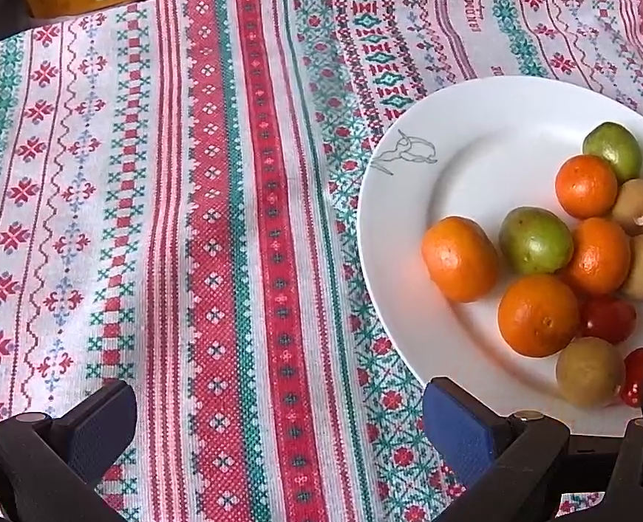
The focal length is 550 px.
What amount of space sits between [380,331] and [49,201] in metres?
0.168

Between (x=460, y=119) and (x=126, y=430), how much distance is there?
210 millimetres

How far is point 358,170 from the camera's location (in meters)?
0.253

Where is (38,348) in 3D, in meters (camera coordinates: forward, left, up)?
(0.206, 0.117, -0.037)

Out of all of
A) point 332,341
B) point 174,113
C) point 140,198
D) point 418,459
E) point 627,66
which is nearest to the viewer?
point 418,459

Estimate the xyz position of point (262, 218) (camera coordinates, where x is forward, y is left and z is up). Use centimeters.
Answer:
(24.0, 2.6, 1.9)

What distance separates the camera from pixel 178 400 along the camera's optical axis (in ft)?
0.653

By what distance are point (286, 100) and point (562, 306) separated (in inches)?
6.70

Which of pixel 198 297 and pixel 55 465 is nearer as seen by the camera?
pixel 55 465

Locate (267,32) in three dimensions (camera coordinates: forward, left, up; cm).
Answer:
(30.2, 3.0, 13.3)

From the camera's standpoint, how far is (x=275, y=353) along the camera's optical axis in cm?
21.1

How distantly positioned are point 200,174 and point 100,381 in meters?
0.108

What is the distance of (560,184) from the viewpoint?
0.232 metres

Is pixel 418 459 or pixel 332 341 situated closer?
pixel 418 459

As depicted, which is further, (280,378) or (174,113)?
(174,113)

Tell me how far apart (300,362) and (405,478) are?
2.35 inches

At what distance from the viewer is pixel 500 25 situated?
1.042 feet

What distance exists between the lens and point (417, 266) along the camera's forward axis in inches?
8.51

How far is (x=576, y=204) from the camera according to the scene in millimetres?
229

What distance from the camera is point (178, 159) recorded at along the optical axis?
259 millimetres

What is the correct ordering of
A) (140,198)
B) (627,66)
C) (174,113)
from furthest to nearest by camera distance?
1. (627,66)
2. (174,113)
3. (140,198)

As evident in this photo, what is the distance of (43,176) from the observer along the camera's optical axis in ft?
0.831

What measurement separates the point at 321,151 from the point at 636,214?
0.497ft
